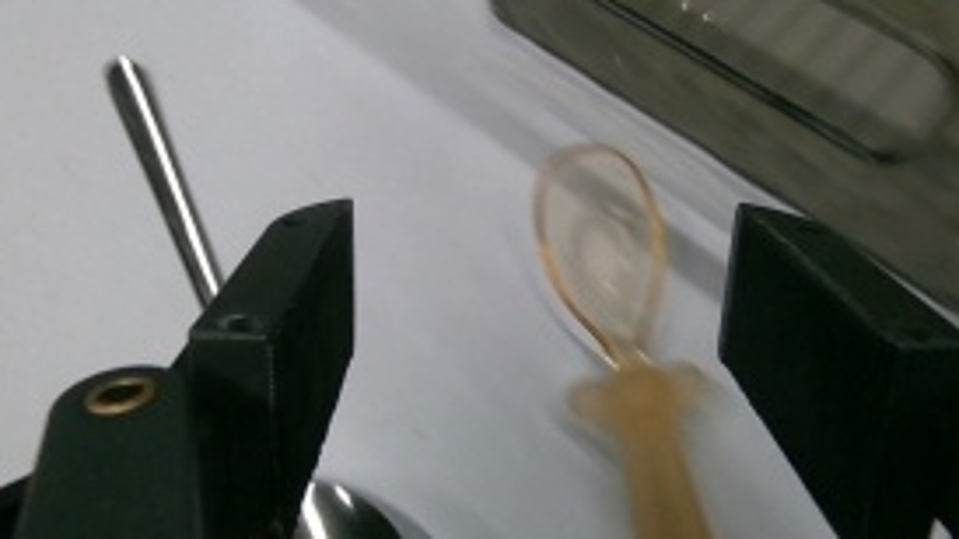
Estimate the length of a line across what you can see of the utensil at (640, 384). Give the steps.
Real size ≈ 2.7 cm
Edge pixels: (571, 399), (697, 372)
Apparent size = sqrt((697 - 571)^2 + (399 - 372)^2) = 129 px
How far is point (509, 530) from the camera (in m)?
0.148
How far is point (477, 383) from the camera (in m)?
0.163
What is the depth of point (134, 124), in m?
0.211
